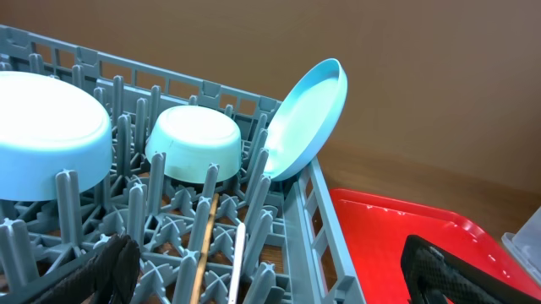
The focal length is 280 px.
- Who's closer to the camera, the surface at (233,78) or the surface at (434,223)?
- The surface at (434,223)
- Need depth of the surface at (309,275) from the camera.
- 23.1 cm
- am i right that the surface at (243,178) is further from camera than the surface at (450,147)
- No
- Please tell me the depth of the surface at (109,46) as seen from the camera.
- 55.3 cm
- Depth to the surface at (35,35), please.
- 40.4 cm
